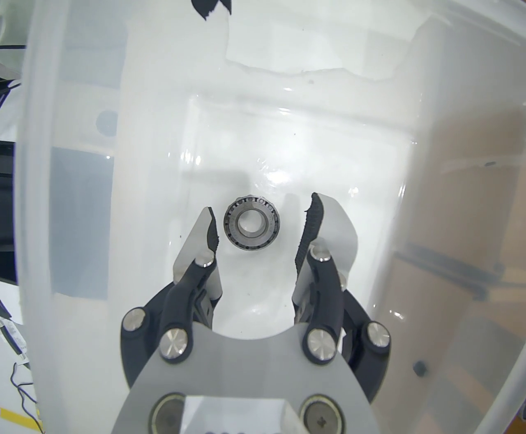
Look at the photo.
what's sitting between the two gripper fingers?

a round metal bearing

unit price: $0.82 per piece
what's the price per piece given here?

the price given is $0.82 per piece.

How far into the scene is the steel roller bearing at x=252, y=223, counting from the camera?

~5.5 inches

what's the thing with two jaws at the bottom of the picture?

a robot gripper

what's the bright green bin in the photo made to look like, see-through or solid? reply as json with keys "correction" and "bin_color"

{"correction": "the bin isn't bright green, it's a whitish, translucent-looking one", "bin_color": "white"}

